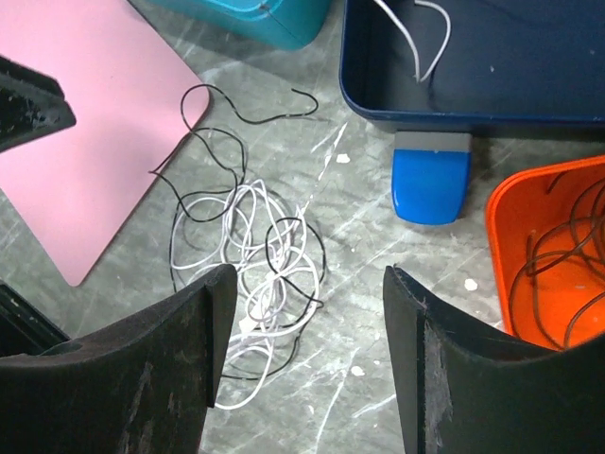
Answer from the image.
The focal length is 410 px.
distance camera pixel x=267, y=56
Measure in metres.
0.285 m

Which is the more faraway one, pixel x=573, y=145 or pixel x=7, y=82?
pixel x=573, y=145

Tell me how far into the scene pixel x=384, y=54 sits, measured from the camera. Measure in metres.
0.249 m

